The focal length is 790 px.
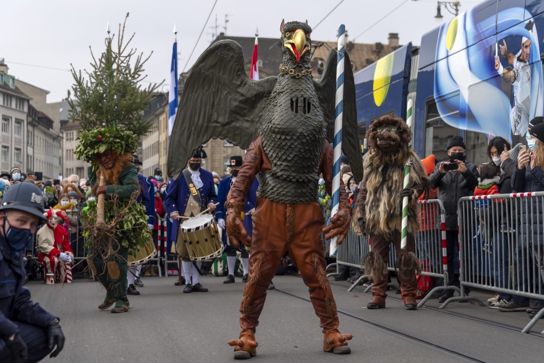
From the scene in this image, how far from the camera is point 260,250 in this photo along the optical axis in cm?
649

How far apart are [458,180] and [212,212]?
13.6 feet

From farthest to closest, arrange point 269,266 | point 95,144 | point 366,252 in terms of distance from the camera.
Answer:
point 366,252
point 95,144
point 269,266

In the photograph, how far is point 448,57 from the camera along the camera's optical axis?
465 inches

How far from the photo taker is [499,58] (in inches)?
408

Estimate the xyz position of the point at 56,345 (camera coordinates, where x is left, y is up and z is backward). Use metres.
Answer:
(1.40, -1.07, -5.14)

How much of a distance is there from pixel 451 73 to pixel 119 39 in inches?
640

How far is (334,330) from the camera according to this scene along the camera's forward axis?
6.47 metres

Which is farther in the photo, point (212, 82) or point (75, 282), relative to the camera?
point (75, 282)

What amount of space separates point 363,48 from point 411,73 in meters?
65.1

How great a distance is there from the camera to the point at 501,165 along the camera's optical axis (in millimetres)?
9570

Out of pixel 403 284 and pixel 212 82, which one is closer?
pixel 212 82

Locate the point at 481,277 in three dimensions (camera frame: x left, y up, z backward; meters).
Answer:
(-2.43, -1.11, -9.18)

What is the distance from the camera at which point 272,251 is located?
6.48 m

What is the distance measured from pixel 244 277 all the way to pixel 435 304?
4.05 metres

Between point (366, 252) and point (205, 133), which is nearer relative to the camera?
point (205, 133)

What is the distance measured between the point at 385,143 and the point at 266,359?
3.65 m

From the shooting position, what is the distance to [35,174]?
65.0 ft

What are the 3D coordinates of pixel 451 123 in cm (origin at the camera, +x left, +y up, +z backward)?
(-267, 86, -1180)

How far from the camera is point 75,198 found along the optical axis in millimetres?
15906

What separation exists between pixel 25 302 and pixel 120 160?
4740 mm

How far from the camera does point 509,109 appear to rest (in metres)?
10.1

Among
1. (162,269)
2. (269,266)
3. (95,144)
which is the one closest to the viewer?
(269,266)
